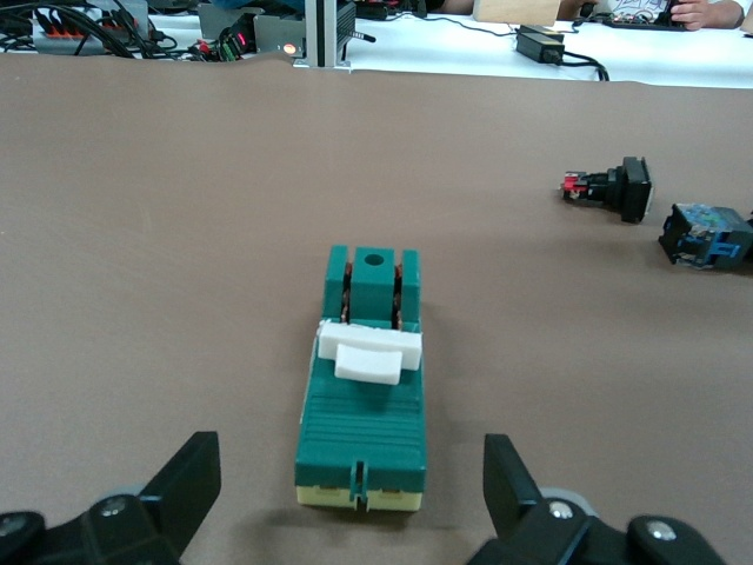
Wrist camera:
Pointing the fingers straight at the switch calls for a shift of 1 centimeter right and 2 centimeters up.
